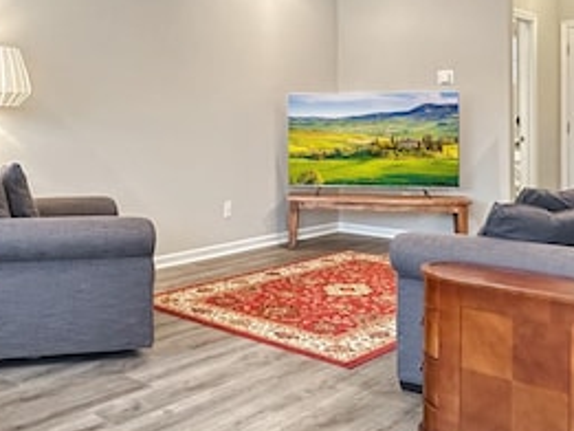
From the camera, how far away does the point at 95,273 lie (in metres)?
3.22

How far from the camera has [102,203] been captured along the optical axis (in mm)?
4129

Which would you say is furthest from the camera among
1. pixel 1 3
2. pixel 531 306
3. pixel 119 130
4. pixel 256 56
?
pixel 256 56

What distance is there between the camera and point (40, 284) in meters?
3.12

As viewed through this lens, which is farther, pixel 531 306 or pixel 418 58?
pixel 418 58

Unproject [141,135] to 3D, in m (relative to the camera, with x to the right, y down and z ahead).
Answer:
(-1.12, -0.62, 5.13)

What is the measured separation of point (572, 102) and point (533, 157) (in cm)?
74

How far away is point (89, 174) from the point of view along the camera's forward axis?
4.77 m

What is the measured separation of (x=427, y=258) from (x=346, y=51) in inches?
179

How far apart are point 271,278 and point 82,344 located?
2006 mm

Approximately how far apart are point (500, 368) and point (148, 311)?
5.37ft

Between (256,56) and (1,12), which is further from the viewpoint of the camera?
(256,56)

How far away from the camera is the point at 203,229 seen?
5.74 m

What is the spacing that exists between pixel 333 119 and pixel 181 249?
1.83 m

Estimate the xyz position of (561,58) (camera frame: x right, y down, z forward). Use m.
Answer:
(2.74, -1.64, 7.44)

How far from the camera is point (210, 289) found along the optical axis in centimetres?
473

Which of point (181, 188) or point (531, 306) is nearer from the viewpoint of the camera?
point (531, 306)

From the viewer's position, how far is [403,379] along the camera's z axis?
10.2 feet

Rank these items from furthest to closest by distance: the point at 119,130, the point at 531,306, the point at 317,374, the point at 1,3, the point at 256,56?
the point at 256,56, the point at 119,130, the point at 1,3, the point at 317,374, the point at 531,306

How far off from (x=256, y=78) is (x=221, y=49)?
0.51m

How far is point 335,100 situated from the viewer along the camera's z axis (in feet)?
20.5

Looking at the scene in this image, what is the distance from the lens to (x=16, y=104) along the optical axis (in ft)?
13.1

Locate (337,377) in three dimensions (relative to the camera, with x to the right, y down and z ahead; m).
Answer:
(0.20, 0.71, 3.26)
